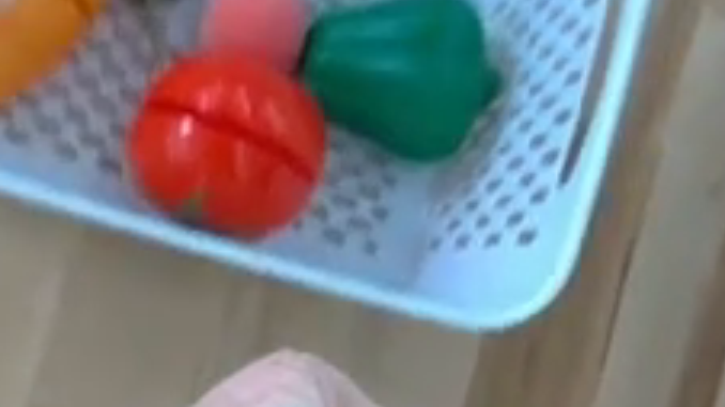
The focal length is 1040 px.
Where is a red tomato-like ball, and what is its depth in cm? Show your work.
Position in the image: (229, 145)
Endpoints: (142, 102), (319, 178)
Span in pixels = √((319 - 142)² + (178 - 102)²) = 193 px
True span ≈ 5.1 cm
Distance = focal length · true span / span in pixels = 1040 · 5.1 / 193 = 27.5 cm
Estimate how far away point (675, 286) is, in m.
0.35
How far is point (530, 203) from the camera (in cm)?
27.3
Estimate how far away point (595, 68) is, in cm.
26.3
